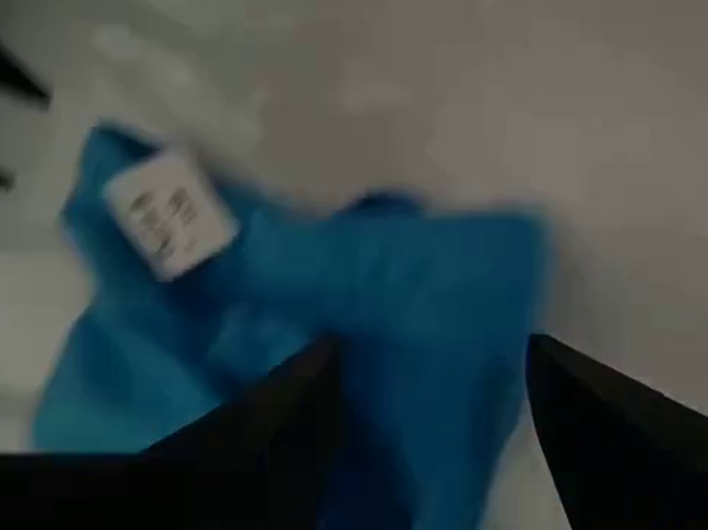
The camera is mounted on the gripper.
Compute the depth of the cloth in camera coordinates. In centimeters, please. Answer in a sentence.
Judging by eye, the cloth is 18.4 cm from the camera.
Does the small white tag stretch wider than 6 cm? Return a boolean.
false
If I'm looking through this camera, how far away is the small white tag (centimeters)? Answer in a sentence.
The image puts the small white tag at a depth of 20.8 cm.
